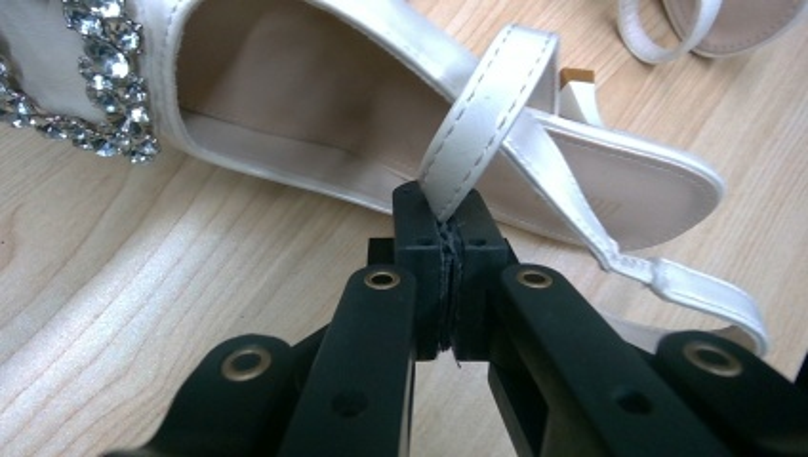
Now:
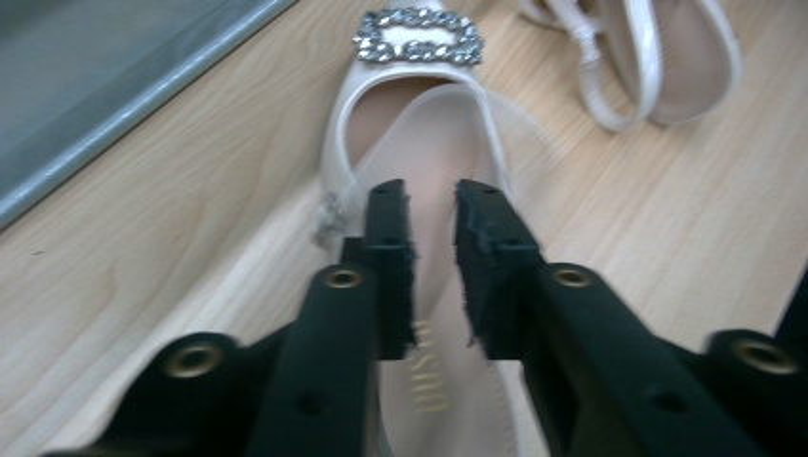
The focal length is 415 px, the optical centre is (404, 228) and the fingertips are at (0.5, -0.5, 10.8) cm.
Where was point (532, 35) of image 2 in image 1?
out of view
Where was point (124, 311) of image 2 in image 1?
[31, 275]
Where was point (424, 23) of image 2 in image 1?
out of view
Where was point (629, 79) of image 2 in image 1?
[669, 3]
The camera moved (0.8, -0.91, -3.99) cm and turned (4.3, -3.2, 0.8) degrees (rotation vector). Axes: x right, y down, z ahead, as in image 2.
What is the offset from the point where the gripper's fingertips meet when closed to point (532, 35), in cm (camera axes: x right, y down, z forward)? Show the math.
Same point in image 1: out of view, so can't triangulate
Depth by eye ≈ 24.8 cm
Right of the camera ≈ 7.7 cm
Down from the camera ≈ -11.7 cm
Offset = (right, down, depth) - fingertips = (7.7, -11.7, 24.8) - (0.5, -0.5, 10.8) = (7.2, -11.2, 14.0) cm
Between the fingers? no
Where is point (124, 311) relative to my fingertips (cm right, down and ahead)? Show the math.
Same point in image 1: (31, 275)
Lens distortion: small
With the camera's turn undone = (31, 275) rotated by (-4.3, 3.2, -0.8) degrees = (68, 309)
Parallax in x = 68 - 124 = -56 px
Pixels from centre = 68 - 404 = -336 px
Depth = (focal length * move right - pixels from centre * move ahead) / parallax = (415 * 0.8 - (-336) * (-3.99)) / (-56) = (332 - 1340.64) / (-56) = -1008.64 / (-56) = 18.0 cm
Right of the camera ≈ -12.3 cm
Down from the camera ≈ 3.6 cm
Offset = (right, down, depth) - fingertips = (-12.3, 3.6, 18.0) - (0.5, -0.5, 10.8) = (-12.8, 4.1, 7.2) cm
Between the fingers? no
